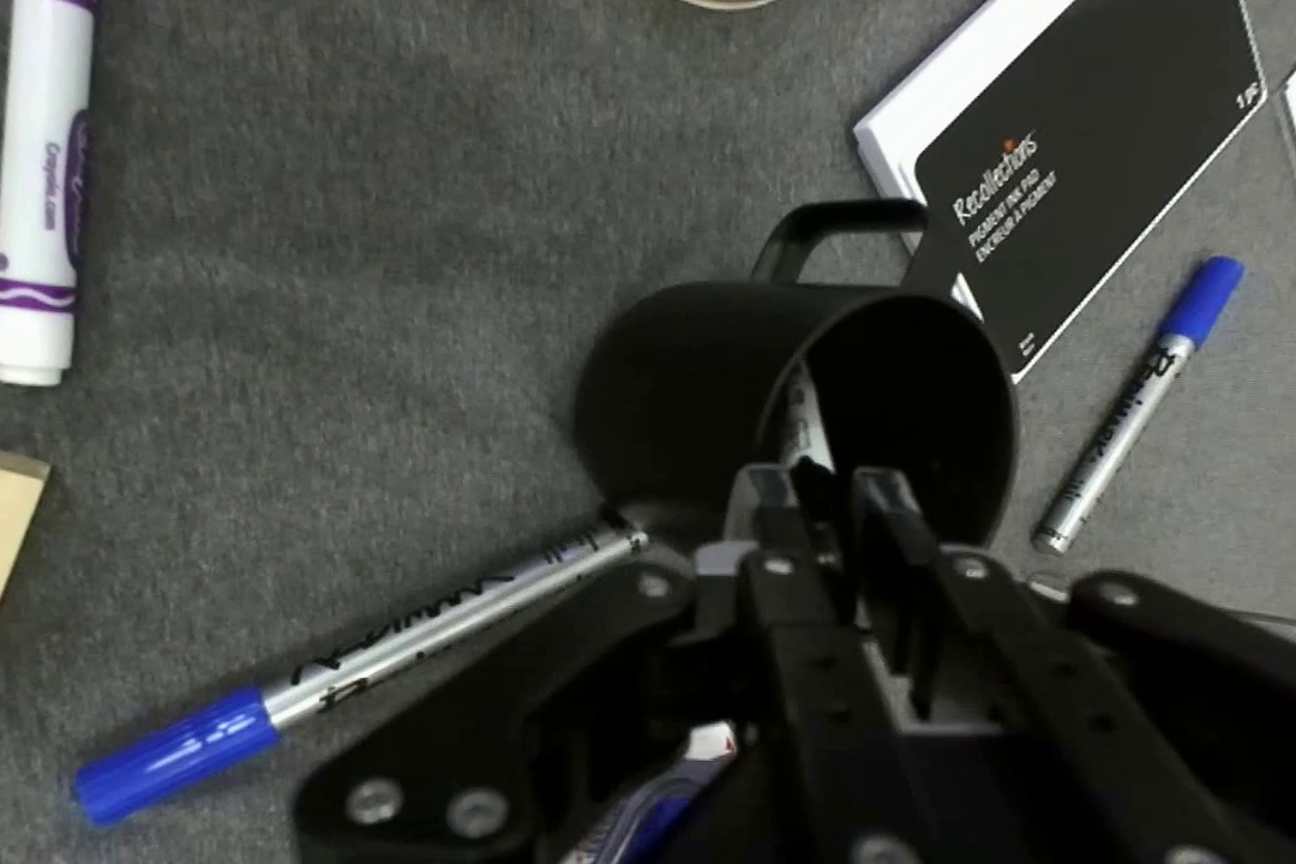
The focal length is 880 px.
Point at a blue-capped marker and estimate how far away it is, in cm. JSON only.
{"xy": [1185, 328], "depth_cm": 39.7}
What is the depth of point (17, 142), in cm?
18.7
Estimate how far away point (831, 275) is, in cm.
30.8
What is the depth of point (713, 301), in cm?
23.4
